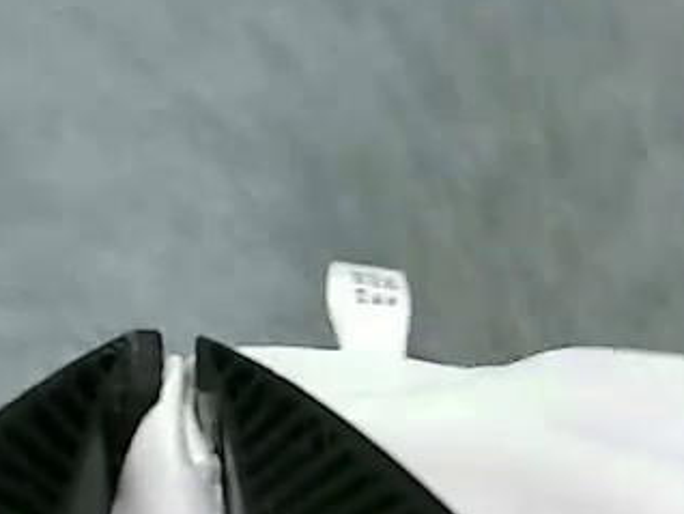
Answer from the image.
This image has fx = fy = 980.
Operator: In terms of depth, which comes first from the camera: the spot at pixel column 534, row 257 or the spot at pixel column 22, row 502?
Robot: spot at pixel column 22, row 502
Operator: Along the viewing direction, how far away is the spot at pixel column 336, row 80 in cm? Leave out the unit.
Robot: 19.9
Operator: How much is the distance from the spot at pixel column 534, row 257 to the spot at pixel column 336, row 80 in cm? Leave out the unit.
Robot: 5.7
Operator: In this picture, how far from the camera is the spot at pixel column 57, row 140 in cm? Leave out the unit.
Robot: 18.7
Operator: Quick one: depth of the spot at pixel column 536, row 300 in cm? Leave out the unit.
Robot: 21.6
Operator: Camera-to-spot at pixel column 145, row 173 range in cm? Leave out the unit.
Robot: 19.3
